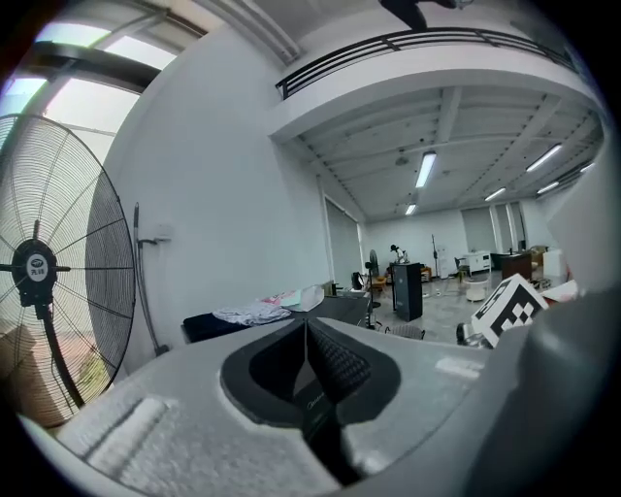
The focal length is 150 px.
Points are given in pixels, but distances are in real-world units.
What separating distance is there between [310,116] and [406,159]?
56.73 inches

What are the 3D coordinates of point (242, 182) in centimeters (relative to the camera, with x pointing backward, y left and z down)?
(-101.1, 48.9, -47.9)

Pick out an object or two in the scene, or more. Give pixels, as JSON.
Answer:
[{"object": "railed balcony", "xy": [417, 42]}]

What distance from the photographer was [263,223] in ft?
3.793

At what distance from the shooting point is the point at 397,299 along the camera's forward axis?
2.584 meters

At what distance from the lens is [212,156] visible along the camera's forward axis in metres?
0.798

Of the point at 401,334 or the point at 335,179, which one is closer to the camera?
the point at 401,334

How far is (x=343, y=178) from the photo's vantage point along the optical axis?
2.806 metres

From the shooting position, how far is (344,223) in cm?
393.7

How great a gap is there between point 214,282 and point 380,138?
2.560 metres

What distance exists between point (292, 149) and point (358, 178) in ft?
5.576

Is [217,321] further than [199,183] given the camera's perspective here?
No

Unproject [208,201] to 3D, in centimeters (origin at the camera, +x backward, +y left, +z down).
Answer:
(-77.2, 59.6, -27.1)

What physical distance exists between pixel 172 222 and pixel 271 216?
77.0 cm

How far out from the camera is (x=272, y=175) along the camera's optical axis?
4.350ft

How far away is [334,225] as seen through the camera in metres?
3.148

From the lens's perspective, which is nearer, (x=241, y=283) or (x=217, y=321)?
(x=217, y=321)

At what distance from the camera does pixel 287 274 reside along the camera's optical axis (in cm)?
133.6
